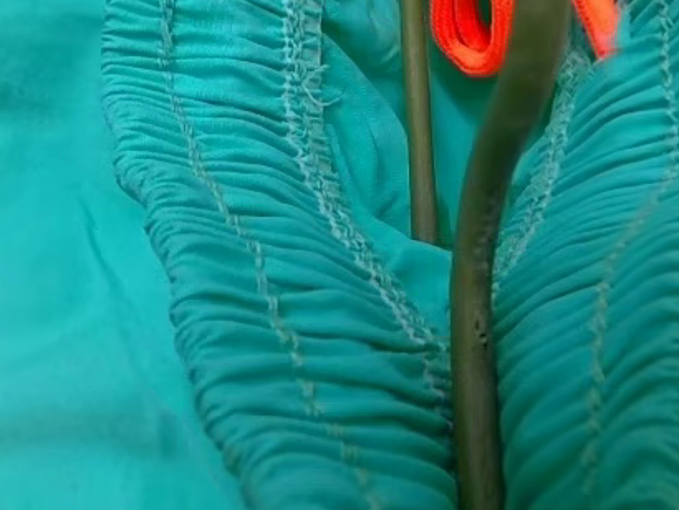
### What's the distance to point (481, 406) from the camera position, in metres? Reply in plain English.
The range from the camera to point (481, 406) is 0.073 m.

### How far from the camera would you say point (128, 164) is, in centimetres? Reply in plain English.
The depth of point (128, 164) is 9.7 cm.

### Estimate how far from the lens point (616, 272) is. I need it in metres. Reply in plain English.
The z-distance from the camera to point (616, 272) is 0.078 m.

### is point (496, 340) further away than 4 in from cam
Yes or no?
no

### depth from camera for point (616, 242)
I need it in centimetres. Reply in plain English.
Looking through the camera, point (616, 242) is about 8.0 cm away.

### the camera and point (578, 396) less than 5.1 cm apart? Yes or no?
no

